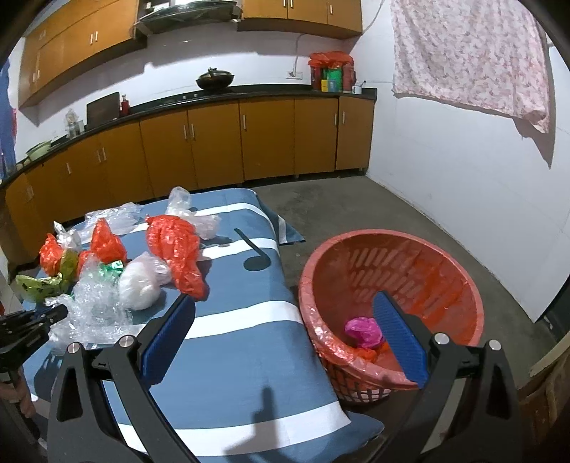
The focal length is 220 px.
How far into the scene is point 144,116, counting from the camera?
=> About 3.9 feet
What is the distance between the camera and point 131,159?
=> About 4.3 feet
what is distance of point 340,199 to the camera
=> About 5.2 feet
